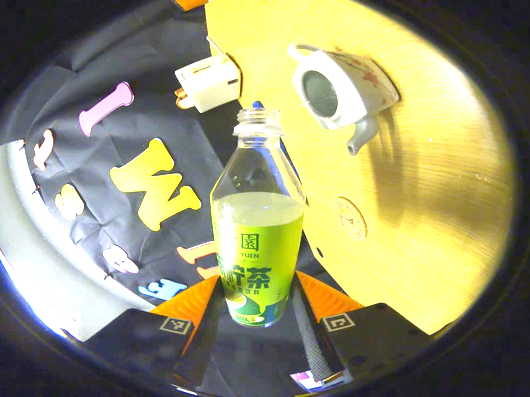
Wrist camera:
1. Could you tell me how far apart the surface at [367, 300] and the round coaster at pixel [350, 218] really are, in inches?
12.0 in.
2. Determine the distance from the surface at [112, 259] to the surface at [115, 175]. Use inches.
21.9 in.
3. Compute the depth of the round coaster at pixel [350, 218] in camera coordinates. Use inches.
11.1 in.
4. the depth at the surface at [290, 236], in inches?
3.7 in.
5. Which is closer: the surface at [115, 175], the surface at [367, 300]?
The surface at [367, 300].
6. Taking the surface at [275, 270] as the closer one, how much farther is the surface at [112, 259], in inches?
21.8 in.
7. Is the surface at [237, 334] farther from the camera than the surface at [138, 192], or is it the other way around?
The surface at [237, 334].
